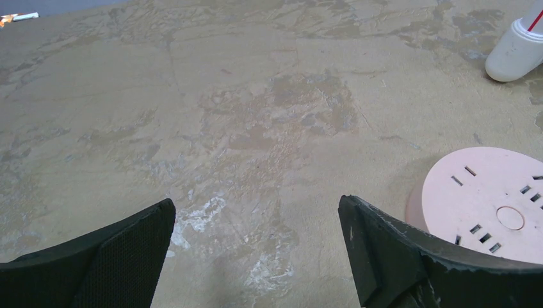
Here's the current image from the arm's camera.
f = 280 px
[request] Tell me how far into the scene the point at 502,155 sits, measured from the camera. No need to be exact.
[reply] 181mm
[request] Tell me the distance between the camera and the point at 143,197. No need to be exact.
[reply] 216mm
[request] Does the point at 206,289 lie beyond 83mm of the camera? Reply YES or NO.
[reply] YES
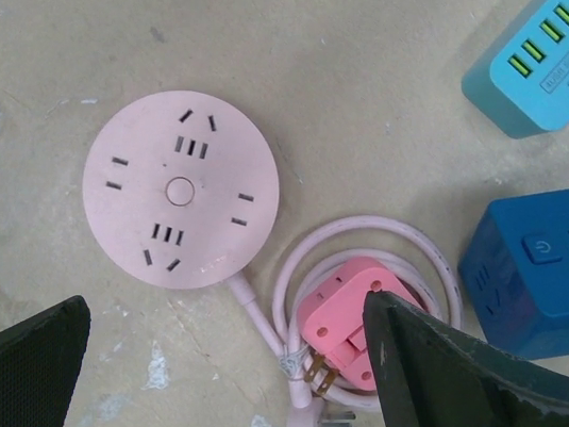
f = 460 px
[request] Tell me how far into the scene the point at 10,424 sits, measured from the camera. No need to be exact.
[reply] 90mm
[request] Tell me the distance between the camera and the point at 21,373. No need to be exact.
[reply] 96mm
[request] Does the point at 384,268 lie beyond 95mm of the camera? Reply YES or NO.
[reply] YES
